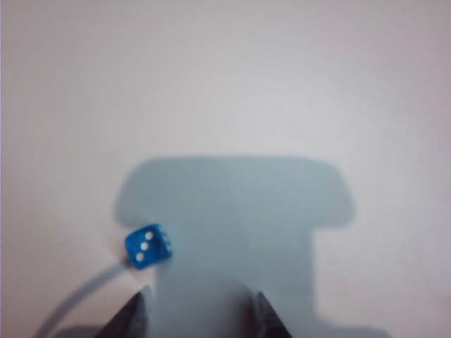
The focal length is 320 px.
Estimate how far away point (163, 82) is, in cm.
12.9
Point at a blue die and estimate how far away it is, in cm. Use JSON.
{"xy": [148, 244], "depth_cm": 10.2}
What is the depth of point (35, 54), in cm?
13.4
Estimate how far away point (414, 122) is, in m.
0.123
